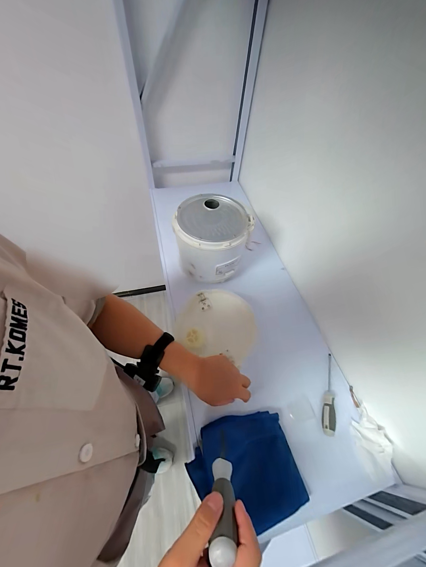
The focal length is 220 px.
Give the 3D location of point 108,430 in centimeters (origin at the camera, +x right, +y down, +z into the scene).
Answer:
(-12.6, 17.9, 26.6)

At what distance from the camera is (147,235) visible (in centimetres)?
142.2

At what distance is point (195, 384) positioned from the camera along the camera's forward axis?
41.8 centimetres

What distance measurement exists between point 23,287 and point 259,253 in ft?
2.211

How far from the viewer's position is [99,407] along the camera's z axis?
26.3cm

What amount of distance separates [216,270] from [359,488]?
557mm

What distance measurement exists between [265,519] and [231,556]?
26.5 cm

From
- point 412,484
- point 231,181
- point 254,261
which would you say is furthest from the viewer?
point 231,181

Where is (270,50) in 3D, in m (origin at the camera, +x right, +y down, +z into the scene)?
(0.161, -0.653, 0.614)

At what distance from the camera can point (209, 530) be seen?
0.699ft

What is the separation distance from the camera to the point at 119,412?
29.6cm

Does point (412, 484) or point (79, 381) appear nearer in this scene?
point (79, 381)

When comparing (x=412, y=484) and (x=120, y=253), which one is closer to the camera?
(x=412, y=484)

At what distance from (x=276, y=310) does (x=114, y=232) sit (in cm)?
117.3

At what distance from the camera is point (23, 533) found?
0.536 feet

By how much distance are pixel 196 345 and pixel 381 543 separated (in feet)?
1.452

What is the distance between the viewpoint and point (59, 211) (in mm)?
1316

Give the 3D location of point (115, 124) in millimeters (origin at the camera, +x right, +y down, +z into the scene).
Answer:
(-385, -628, 865)

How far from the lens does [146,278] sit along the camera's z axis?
1.650m

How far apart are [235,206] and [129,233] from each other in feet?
3.309

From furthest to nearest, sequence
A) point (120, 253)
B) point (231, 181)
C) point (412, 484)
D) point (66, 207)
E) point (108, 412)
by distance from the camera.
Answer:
1. point (120, 253)
2. point (66, 207)
3. point (231, 181)
4. point (412, 484)
5. point (108, 412)

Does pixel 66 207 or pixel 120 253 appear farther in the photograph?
pixel 120 253

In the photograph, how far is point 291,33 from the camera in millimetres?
621
